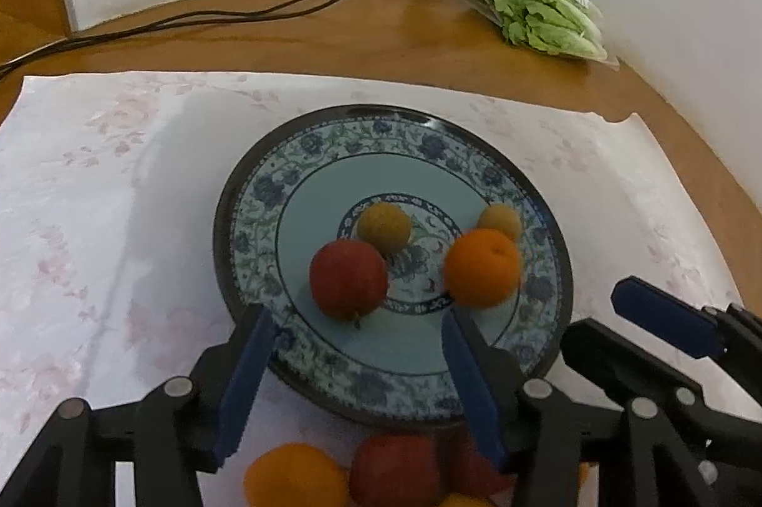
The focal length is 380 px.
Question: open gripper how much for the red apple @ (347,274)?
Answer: I'd say 3.0 centimeters.

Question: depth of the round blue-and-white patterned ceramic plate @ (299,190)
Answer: The round blue-and-white patterned ceramic plate @ (299,190) sits about 18.9 centimeters away.

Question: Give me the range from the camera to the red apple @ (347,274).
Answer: That's 14.0 centimeters.

